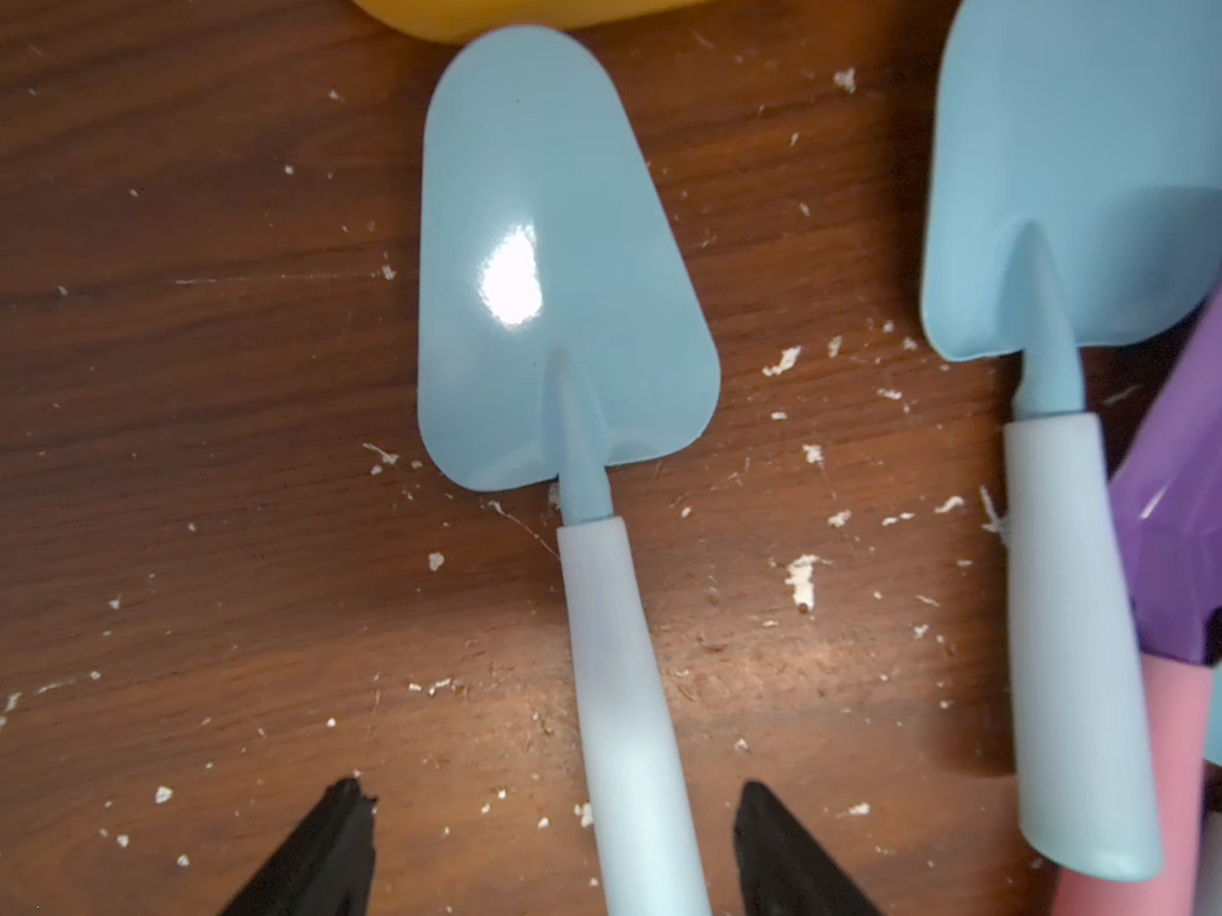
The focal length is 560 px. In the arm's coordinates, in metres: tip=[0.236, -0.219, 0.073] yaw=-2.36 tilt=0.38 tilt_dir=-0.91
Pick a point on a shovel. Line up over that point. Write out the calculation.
Shovel: pixel (565, 281)
Spot straight below the gripper: (532, 631)
Error right in the picture: about 0.008 m
Error up in the picture: about 0.086 m
Picture right, in the arm's axes = (cos(yaw), sin(yaw)) = (cos(-2.36), sin(-2.36)) = (-0.710, -0.704)
Picture up, in the arm's axes = (-sin(yaw), cos(yaw)) = (0.704, -0.710)
Move = error right * picture right + error up * picture up = 0.008 * (-0.710, -0.704) + 0.086 * (0.704, -0.710) = (0.055, -0.067) m
New position = tip + move = (0.236, -0.219) + (0.055, -0.067) = (0.291, -0.286) m
Distance to move = sqrt(0.055^2 + (-0.067)^2) = 0.087 m
Lined up to begin with (within 0.02 m)? 0.087 >= 0.02, so no
